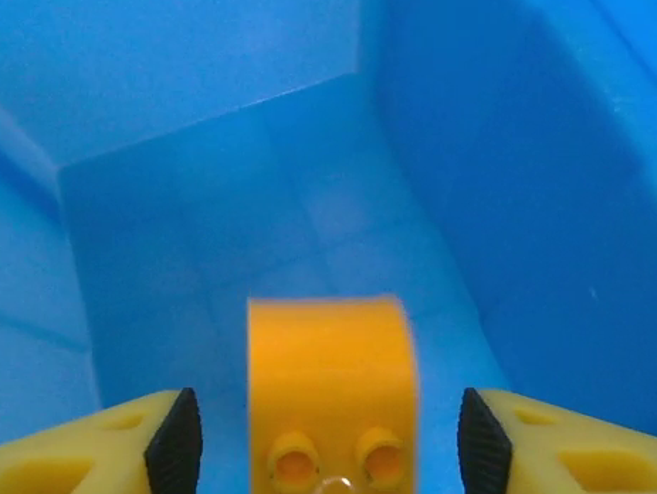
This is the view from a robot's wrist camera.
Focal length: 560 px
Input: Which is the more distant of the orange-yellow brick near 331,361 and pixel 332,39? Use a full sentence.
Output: Of the orange-yellow brick near 331,361 and pixel 332,39, the more distant from the viewpoint is pixel 332,39.
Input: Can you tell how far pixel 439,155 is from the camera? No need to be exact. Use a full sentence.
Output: The image puts pixel 439,155 at a depth of 0.17 m.
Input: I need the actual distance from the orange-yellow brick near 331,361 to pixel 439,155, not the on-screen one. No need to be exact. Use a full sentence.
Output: The Euclidean distance from the orange-yellow brick near 331,361 to pixel 439,155 measures 0.11 m.
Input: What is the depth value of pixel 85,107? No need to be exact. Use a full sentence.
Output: Seen from the camera, pixel 85,107 lies at a depth of 0.19 m.
